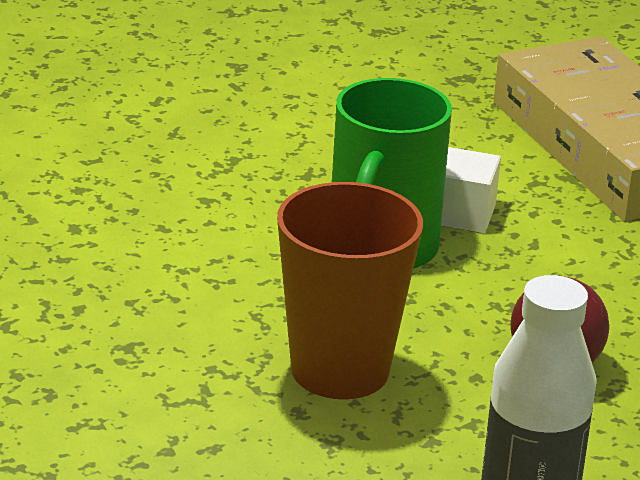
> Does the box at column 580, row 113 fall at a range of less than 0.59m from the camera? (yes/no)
no
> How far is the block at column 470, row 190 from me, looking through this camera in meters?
approximately 1.30m
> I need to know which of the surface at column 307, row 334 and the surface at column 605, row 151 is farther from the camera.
the surface at column 605, row 151
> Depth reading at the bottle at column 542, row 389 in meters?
approximately 0.97m
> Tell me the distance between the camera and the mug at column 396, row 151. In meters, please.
approximately 1.23m
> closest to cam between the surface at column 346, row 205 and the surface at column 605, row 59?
the surface at column 346, row 205
